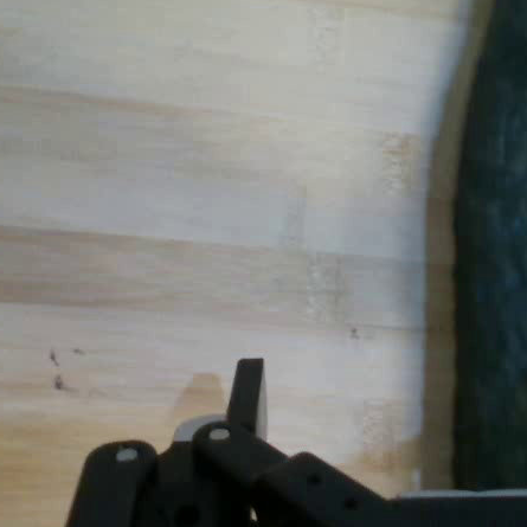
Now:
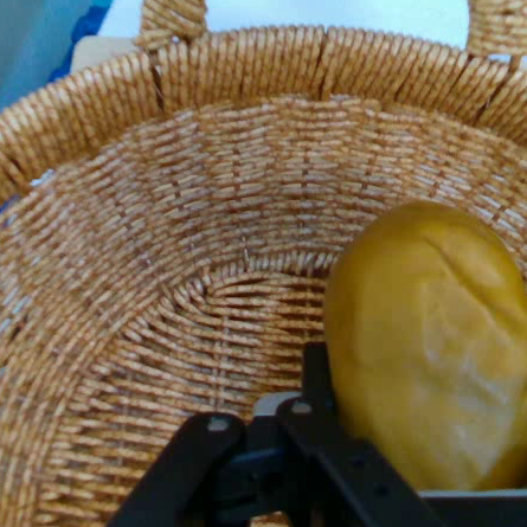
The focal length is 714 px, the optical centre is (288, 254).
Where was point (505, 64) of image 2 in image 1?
out of view
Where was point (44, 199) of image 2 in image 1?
out of view
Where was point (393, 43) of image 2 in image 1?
out of view
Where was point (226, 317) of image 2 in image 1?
out of view
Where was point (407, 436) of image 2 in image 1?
out of view
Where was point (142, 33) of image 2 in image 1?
out of view
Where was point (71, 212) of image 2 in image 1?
out of view
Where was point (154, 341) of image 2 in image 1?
out of view
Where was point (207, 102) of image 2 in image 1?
out of view
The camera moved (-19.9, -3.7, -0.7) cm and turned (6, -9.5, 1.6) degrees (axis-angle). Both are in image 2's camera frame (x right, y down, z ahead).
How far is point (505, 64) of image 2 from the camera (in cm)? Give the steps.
Same point in image 1: out of view, so can't triangulate
Depth ~ 20.0 cm
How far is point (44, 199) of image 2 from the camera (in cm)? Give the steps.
Same point in image 1: out of view, so can't triangulate
Depth ~ 21.2 cm
